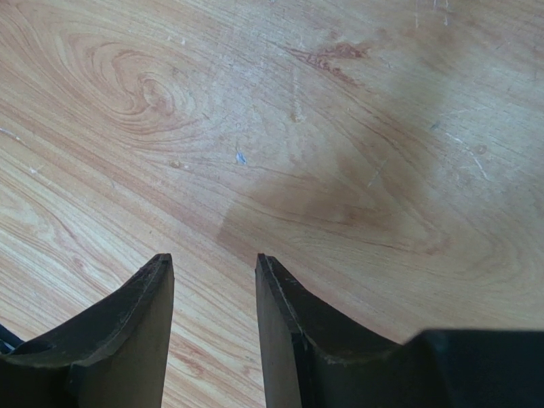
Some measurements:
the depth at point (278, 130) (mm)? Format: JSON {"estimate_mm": 151}
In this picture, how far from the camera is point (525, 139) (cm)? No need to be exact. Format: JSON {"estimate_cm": 13}
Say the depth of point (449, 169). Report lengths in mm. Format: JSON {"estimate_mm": 141}
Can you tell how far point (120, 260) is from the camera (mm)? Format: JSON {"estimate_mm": 189}
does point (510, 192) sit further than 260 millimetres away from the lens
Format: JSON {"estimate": false}
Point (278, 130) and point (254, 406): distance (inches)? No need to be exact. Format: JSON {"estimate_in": 5}
